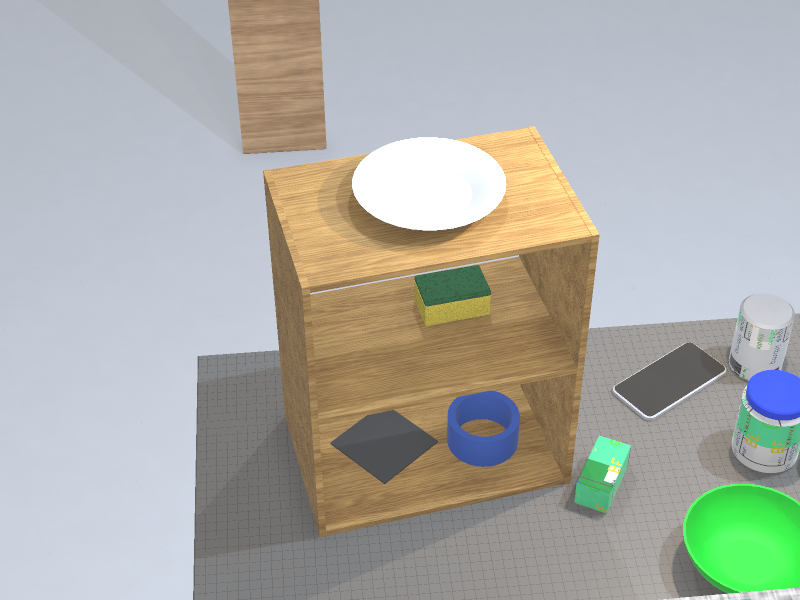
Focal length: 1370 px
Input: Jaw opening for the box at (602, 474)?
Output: 0.05m
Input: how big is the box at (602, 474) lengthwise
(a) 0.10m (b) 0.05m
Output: a
